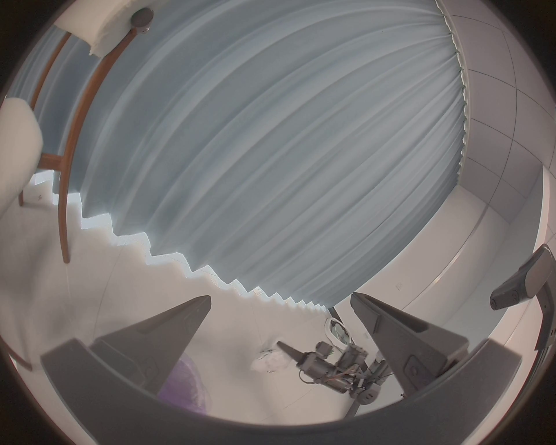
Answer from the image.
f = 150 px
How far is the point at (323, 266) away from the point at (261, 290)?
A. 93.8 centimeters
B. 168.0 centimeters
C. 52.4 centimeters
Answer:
C.
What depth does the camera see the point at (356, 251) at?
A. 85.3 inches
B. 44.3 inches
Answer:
B.
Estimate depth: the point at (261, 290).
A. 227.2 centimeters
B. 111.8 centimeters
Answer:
B.
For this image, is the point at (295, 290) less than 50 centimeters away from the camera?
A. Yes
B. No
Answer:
B.
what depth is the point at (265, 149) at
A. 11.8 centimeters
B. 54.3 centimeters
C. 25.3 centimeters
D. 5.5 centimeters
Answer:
B.
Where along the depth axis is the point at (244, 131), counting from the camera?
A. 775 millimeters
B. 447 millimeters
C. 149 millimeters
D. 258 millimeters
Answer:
B.
